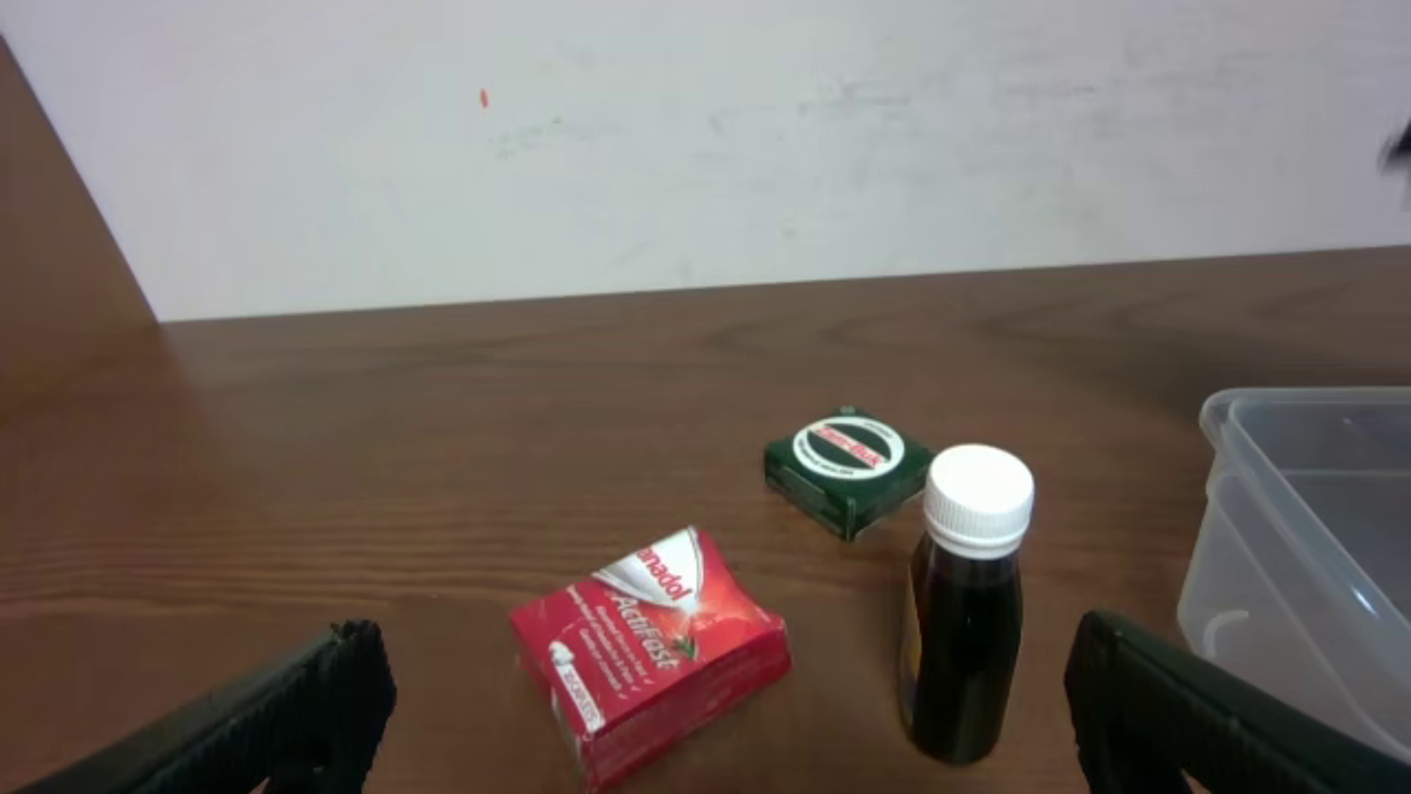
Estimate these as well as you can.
Operator: To bring the small dark bottle @ column 962, row 620 to the middle of the view, should the image content be dragged left or right? Format: JSON
Robot: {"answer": "left"}
Operator: Held at the same distance in front of a wrist camera, which would block more of the view, the white ribbed cap @ column 982, row 481 or the green box @ column 845, row 466? Format: JSON
Robot: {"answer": "the green box"}
